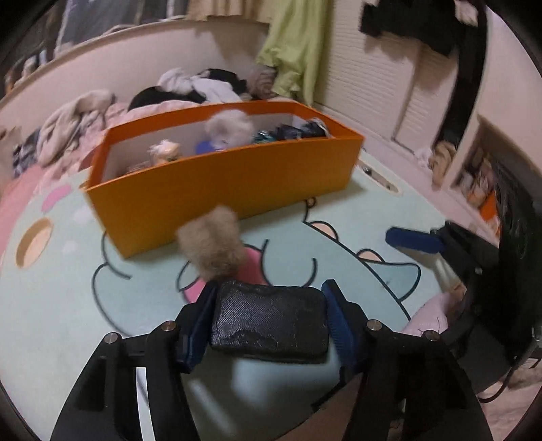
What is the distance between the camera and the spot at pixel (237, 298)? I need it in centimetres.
9.9
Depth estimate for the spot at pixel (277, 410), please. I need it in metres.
0.082
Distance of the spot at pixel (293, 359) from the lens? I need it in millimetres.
87
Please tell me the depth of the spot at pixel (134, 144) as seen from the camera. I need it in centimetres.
17.5
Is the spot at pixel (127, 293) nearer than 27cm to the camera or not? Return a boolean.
true
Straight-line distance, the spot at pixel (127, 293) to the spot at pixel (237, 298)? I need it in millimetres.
84
